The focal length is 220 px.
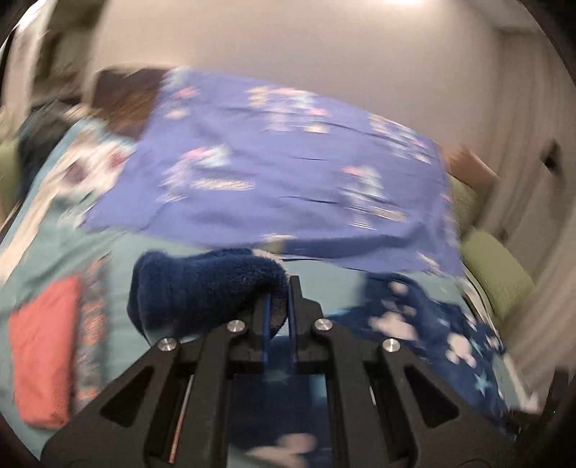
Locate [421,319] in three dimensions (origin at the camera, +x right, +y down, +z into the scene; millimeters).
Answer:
(257, 163, 314)

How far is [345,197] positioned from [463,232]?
3.184 ft

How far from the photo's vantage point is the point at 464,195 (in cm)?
94.8

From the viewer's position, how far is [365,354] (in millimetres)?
65

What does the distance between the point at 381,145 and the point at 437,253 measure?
53.6 centimetres

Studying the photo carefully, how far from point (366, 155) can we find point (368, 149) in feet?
0.131

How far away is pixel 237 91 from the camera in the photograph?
0.794 m

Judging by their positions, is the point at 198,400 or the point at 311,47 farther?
the point at 311,47

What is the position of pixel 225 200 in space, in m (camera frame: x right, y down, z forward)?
(-0.148, -0.077, 0.595)

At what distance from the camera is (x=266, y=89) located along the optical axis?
2.714 feet

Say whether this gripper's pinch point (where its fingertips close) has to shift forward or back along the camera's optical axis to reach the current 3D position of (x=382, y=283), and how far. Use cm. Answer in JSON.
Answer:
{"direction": "forward", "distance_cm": 27.4}

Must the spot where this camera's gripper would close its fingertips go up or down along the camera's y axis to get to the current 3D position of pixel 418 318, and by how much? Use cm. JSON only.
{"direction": "down", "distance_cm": 12.6}

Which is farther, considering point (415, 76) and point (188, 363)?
point (415, 76)

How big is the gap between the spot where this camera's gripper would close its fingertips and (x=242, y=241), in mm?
386

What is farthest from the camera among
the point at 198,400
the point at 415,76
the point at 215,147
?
the point at 415,76

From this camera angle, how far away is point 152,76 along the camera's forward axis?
66.4 centimetres

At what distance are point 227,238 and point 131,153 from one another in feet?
1.732

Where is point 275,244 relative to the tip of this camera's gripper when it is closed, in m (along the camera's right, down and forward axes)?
(-0.008, 0.003, 0.386)

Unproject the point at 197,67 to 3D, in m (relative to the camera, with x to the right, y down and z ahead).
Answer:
(-0.384, -0.760, 0.791)

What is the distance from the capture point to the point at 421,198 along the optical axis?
84.6 cm

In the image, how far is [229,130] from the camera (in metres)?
0.759

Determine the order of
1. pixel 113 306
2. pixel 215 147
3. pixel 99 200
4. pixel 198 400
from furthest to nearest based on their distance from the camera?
1. pixel 215 147
2. pixel 99 200
3. pixel 113 306
4. pixel 198 400

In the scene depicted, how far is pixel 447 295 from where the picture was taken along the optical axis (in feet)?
1.635

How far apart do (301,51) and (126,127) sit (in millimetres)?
848

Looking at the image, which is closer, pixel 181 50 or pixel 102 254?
pixel 102 254

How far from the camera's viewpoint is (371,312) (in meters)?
0.300

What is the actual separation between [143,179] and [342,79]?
975 millimetres
